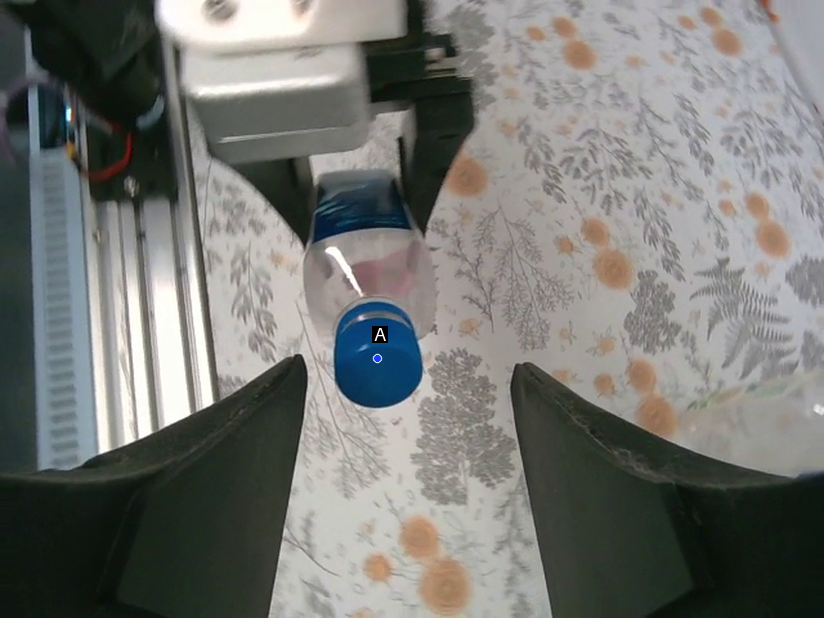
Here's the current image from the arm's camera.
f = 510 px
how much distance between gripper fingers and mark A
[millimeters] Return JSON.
{"estimate_mm": 20}
